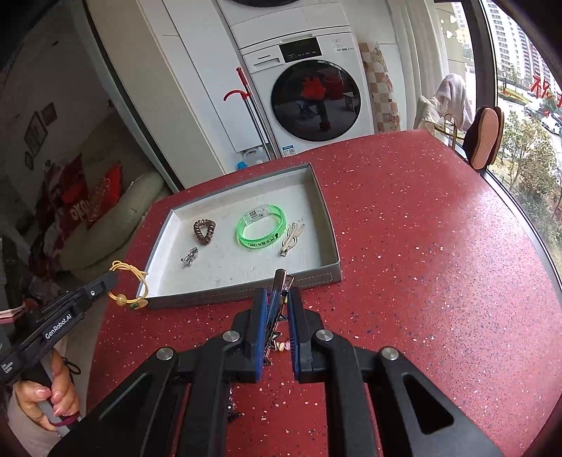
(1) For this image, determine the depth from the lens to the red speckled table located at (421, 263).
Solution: 208 millimeters.
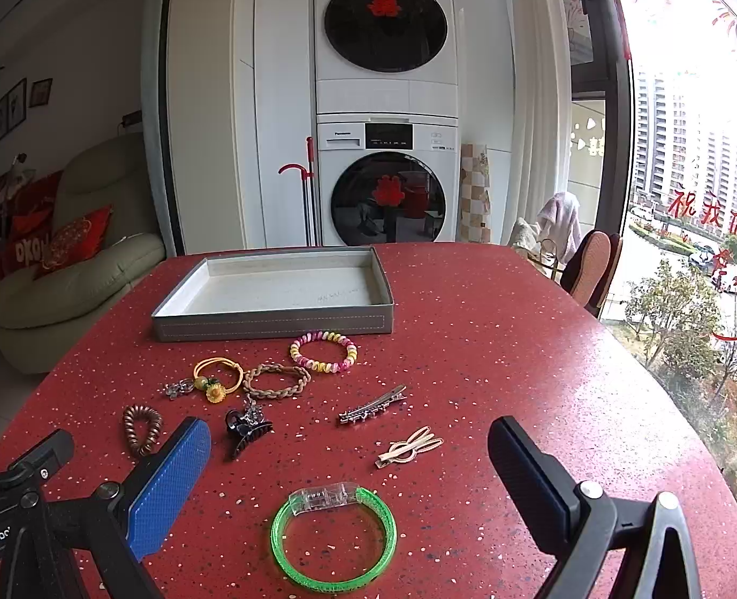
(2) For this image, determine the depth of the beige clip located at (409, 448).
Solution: 226 millimeters.
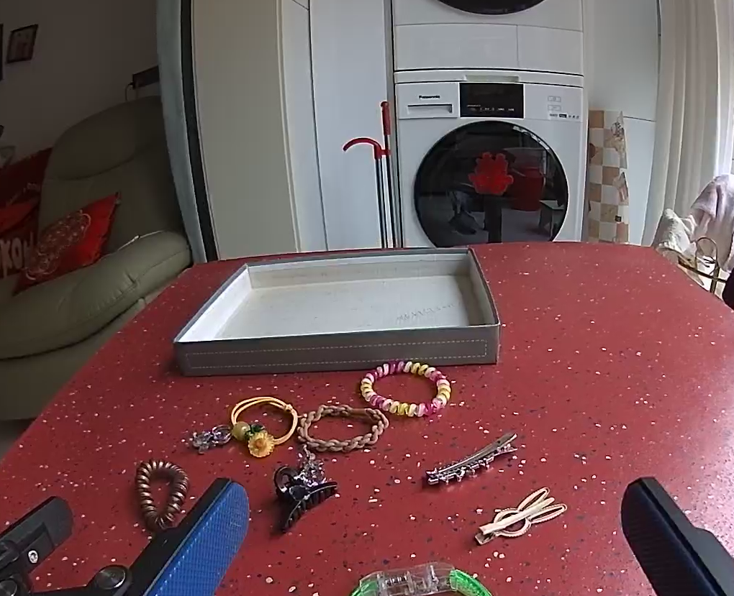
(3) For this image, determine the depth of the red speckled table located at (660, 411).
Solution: 271 millimeters.
